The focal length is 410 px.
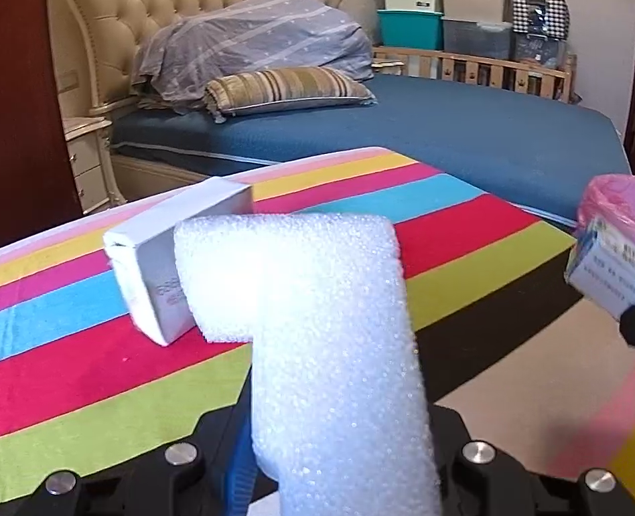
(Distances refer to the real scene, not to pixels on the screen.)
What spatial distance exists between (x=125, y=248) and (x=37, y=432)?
11.0cm

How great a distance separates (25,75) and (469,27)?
10.446 ft

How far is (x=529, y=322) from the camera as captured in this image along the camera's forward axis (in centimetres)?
22.9

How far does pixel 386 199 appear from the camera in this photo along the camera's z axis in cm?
38.0

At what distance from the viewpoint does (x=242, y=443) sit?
0.260ft

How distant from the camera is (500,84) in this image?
2804 mm

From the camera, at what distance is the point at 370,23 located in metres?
3.177

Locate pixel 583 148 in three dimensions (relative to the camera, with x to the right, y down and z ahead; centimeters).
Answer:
(81.3, -34.6, 105.1)

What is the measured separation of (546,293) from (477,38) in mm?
3233

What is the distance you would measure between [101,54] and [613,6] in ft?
13.019

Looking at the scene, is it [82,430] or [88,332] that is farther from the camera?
[88,332]

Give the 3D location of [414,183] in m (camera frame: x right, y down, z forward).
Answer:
(0.099, -0.077, 0.414)

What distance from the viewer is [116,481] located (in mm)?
69

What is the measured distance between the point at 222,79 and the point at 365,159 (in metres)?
1.102

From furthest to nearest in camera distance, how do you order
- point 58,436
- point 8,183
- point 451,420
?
point 8,183
point 58,436
point 451,420

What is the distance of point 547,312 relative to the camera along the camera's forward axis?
0.236 metres

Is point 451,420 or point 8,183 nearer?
point 451,420

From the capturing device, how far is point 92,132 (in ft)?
4.543

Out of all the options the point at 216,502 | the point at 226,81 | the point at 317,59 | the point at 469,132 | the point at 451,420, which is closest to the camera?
the point at 216,502

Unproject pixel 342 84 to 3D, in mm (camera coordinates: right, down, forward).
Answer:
(84, -609, 1361)

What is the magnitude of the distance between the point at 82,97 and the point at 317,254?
2.001 metres

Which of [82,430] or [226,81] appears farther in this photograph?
[226,81]

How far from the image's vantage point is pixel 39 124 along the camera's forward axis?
545mm
